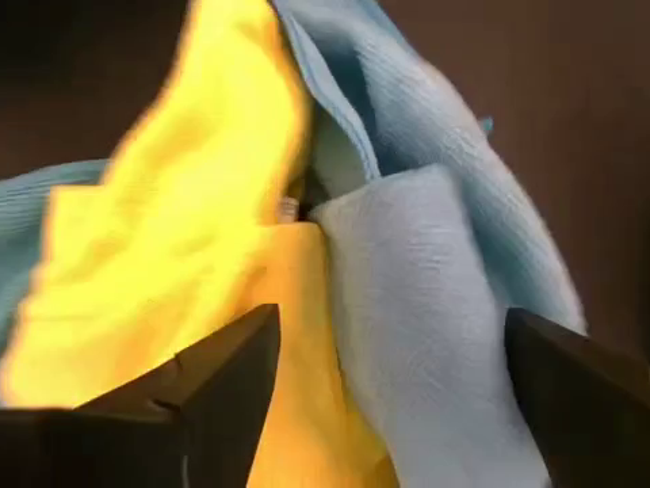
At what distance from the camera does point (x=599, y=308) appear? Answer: 0.192 m
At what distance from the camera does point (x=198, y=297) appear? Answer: 0.112 m
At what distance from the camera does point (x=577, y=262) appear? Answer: 0.193 m
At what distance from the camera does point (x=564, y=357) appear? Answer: 0.078 m
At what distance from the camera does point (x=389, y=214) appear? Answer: 0.101 m
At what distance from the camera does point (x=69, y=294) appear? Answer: 0.128 m
